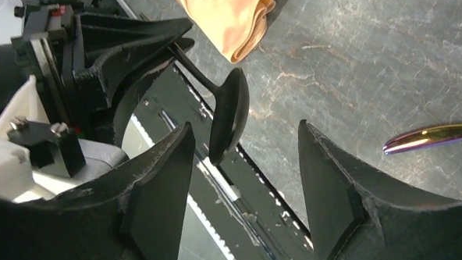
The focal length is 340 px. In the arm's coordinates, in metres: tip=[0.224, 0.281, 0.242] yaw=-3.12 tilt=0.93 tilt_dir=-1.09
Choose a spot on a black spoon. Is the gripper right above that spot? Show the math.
Black spoon: at (230, 94)
Where the gripper would land: (363, 90)
Gap right in the image ≈ -0.018 m
Gap up in the image ≈ 0.013 m
Image right, in the arm's axes = (cos(yaw), sin(yaw)) = (cos(-3.12), sin(-3.12)) = (-1.000, -0.022)
Image up, in the arm's axes = (-sin(yaw), cos(yaw)) = (0.022, -1.000)
Move = gap right * image right + gap up * image up = -0.018 * (-1.000, -0.022) + 0.013 * (0.022, -1.000) = (0.018, -0.013) m
Goal = tip + move = (0.224, 0.281) + (0.018, -0.013) = (0.242, 0.268) m
Length of the move = sqrt(0.018^2 + (-0.013)^2) = 0.022 m
Lined up (within 0.02 m)? 0.022 >= 0.02, so no
